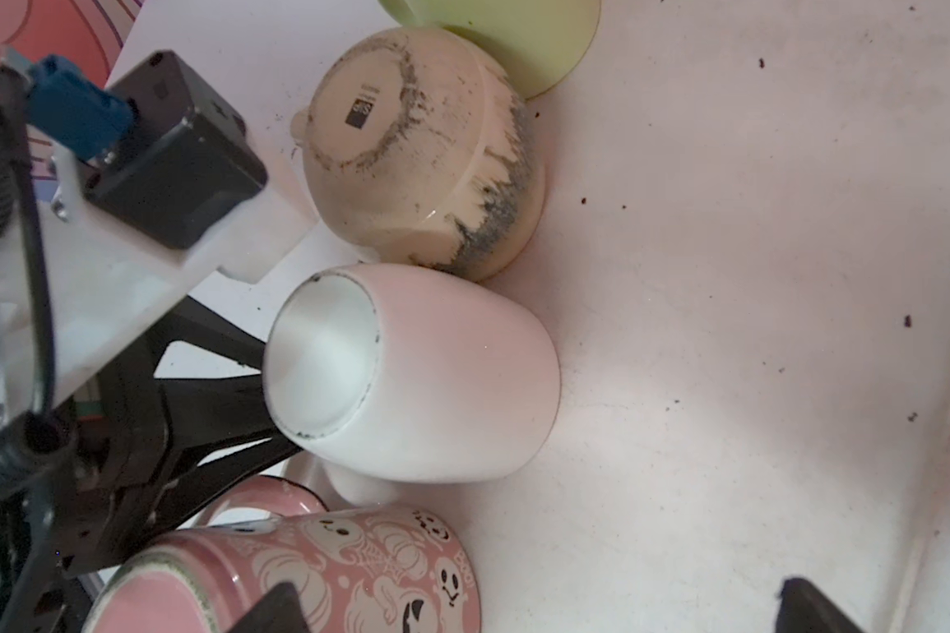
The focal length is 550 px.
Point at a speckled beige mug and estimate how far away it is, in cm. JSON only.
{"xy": [422, 154], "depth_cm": 20.6}
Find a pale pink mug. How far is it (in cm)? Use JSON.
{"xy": [432, 376], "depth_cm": 18.5}
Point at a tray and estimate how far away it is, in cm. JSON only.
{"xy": [799, 146], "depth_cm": 22.3}
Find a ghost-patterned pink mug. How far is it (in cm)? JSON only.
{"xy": [389, 615], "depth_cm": 19.3}
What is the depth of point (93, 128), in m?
0.125
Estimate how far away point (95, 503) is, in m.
0.151
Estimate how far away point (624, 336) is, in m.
0.238
